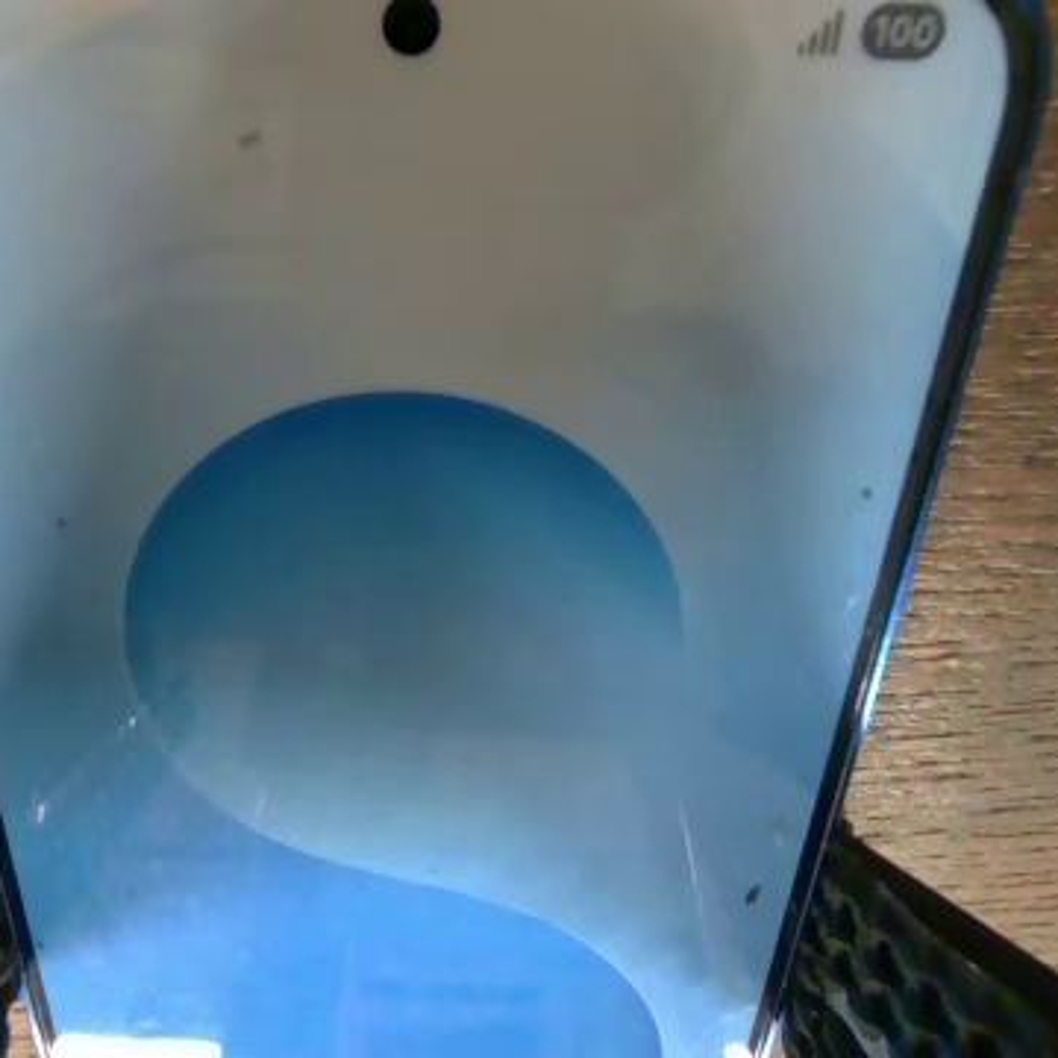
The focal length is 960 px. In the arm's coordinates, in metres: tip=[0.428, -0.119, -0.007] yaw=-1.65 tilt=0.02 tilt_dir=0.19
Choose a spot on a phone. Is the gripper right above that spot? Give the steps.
Phone: at (415, 312)
Spot straight below the gripper: (412, 868)
Error right in the picture ~ 0.000 m
Error up in the picture ~ 0.058 m
Picture right, in the arm's axes = (cos(yaw), sin(yaw)) = (cos(-1.65), sin(-1.65)) = (-0.079, -0.997)
Picture up, in the arm's axes = (-sin(yaw), cos(yaw)) = (0.997, -0.079)
Move = error right * picture right + error up * picture up = 0.000 * (-0.079, -0.997) + 0.058 * (0.997, -0.079) = (0.058, -0.005) m
New position = tip + move = (0.428, -0.119) + (0.058, -0.005) = (0.486, -0.124) m
Distance to move = sqrt(0.058**2 + (-0.005)**2) = 0.058 m
Lined up (within 0.02 m)? 0.058 >= 0.02, so no
